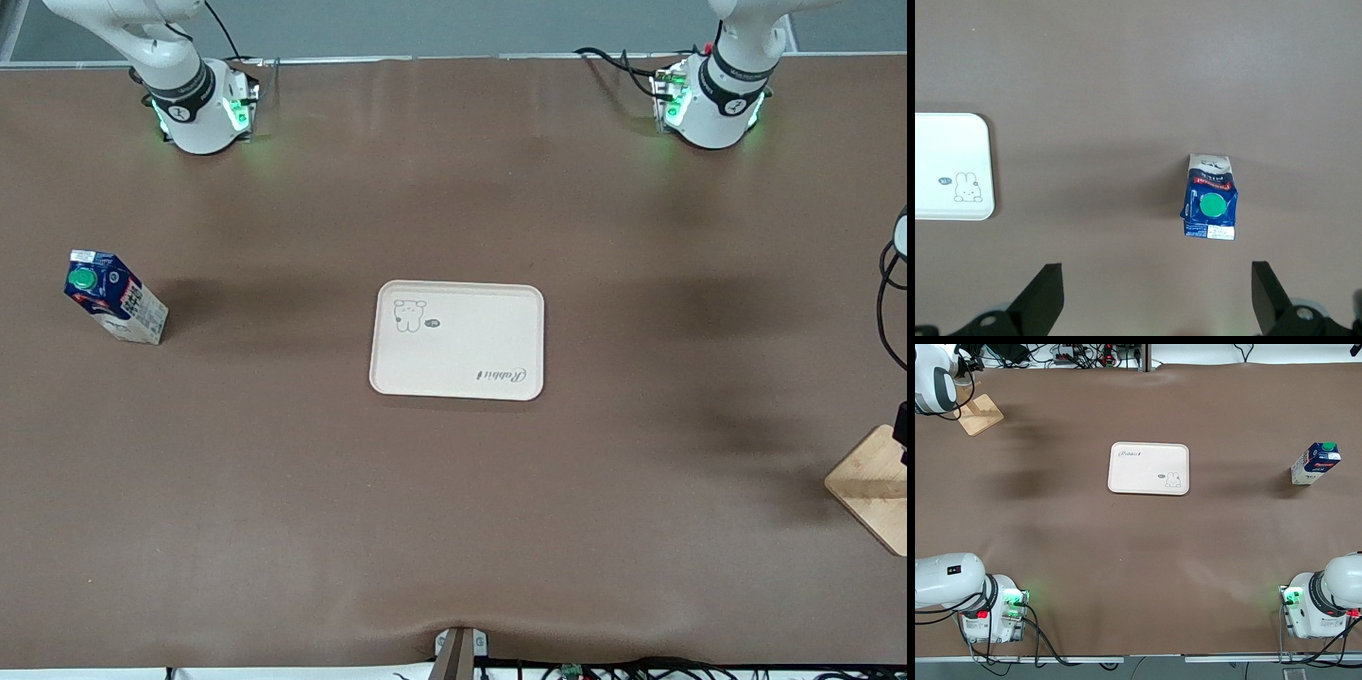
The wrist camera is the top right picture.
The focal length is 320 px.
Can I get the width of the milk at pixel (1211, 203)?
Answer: ~7.2 cm
